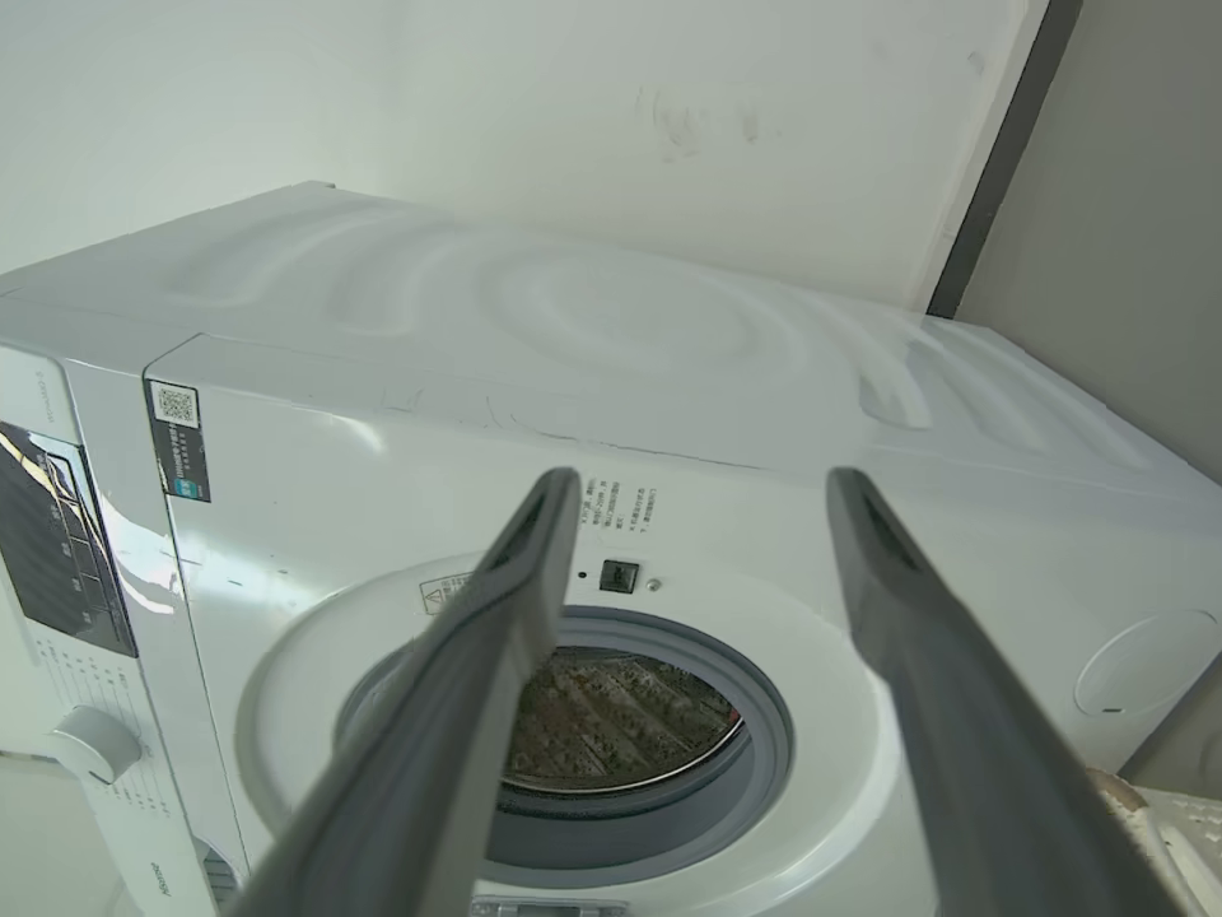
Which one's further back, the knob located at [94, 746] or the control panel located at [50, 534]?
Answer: The knob.
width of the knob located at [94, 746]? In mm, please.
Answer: Approx. 56 millimetres.
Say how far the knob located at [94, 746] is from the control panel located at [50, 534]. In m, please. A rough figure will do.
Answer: Approx. 0.17 metres.
